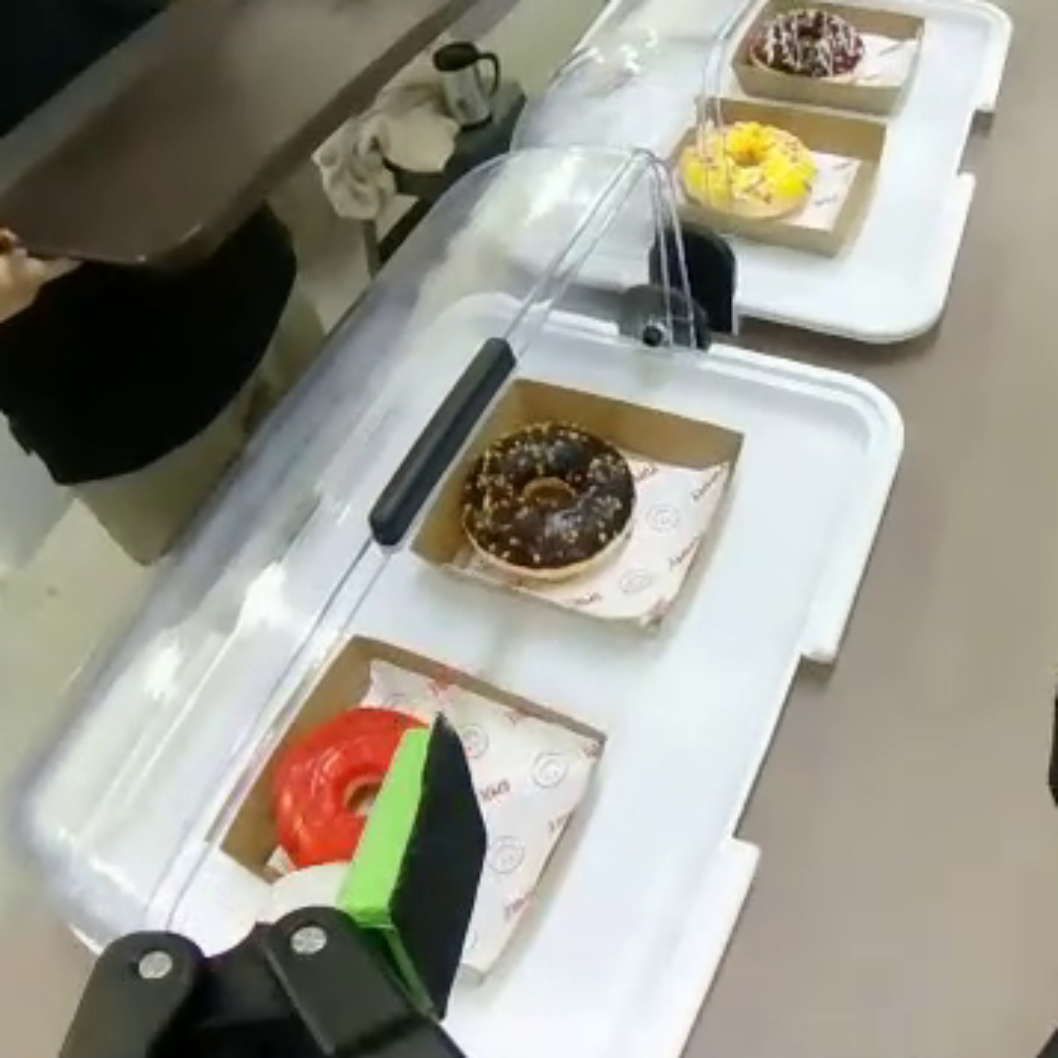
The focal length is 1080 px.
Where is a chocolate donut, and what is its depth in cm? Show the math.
Pixel: (552, 493)
Edges: (463, 502), (632, 502)
Span in the image = 632 - 463 = 169 px
Actual span: about 8.9 cm
Depth = focal length * actual span / span in the image = 1080 * 8.9 / 169 = 56.9 cm
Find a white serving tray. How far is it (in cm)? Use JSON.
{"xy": [591, 1000], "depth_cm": 40.7}
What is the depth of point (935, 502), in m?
0.589
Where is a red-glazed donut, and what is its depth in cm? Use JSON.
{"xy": [327, 777], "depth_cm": 45.0}
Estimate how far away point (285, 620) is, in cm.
51.2
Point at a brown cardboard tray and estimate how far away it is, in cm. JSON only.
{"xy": [849, 137], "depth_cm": 79.9}
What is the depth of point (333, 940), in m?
0.089
